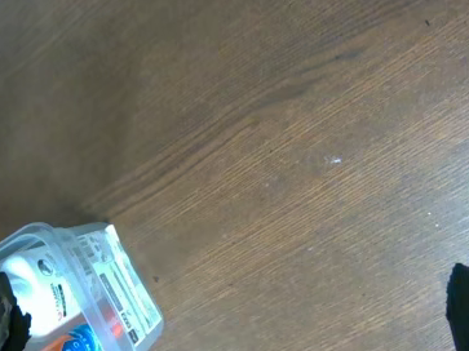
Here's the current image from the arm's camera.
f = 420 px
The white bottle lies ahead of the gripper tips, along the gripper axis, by 14.8 cm.
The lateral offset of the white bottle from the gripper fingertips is 12.0 cm left.
